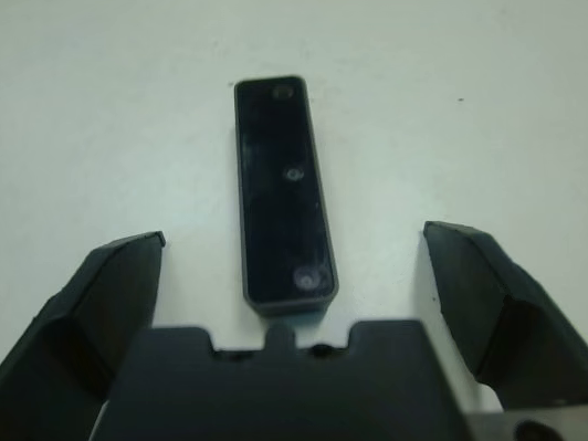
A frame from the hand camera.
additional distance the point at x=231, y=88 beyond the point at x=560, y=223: 3.4 centimetres
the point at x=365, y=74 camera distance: 15.5 centimetres
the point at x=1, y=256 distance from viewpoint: 11.6 centimetres
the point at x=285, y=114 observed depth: 12.1 centimetres
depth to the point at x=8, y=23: 18.1 centimetres
